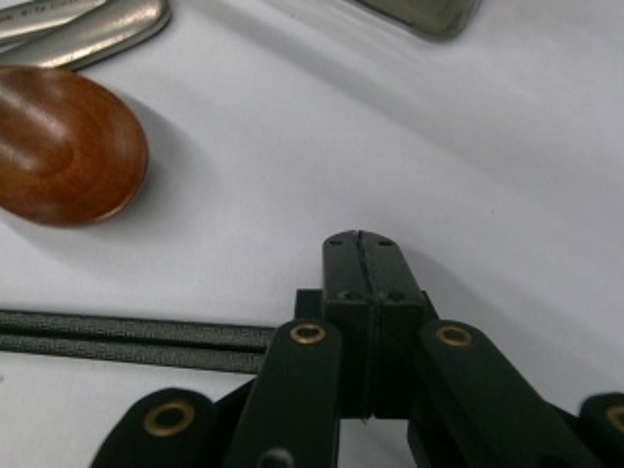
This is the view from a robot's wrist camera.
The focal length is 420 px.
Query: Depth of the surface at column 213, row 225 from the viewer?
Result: Estimated at 11.8 cm.
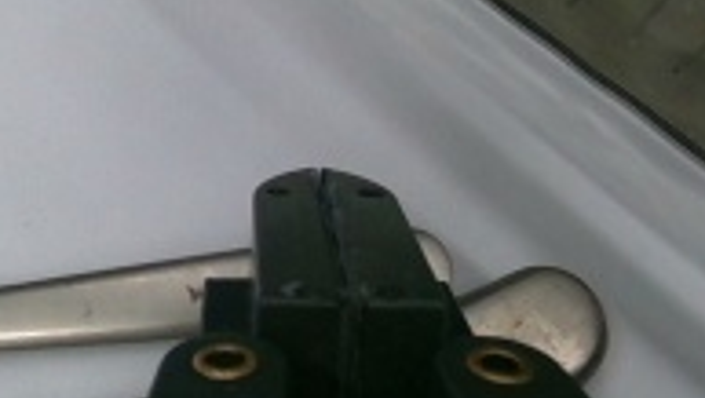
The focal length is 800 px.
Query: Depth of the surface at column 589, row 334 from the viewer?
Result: Estimated at 11.5 cm.
